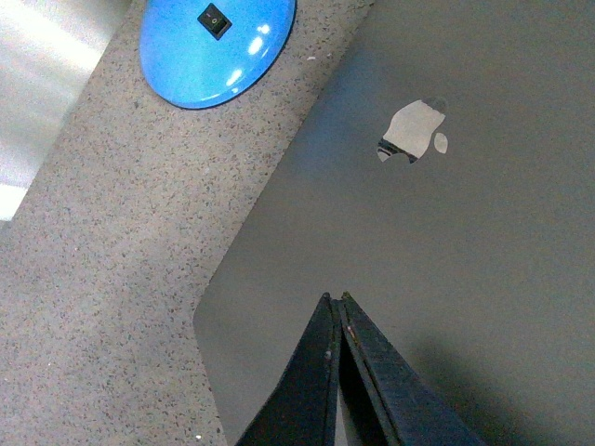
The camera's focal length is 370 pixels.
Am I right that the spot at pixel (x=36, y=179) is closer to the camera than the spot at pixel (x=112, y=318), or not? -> no
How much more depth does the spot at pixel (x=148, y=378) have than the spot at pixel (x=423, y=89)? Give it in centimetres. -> about 5.2 cm
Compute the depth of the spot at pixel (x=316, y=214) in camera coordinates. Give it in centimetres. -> about 22.3 cm
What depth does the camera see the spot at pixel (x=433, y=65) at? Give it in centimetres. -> about 20.4 cm
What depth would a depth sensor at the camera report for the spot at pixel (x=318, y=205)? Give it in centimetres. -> about 22.3 cm
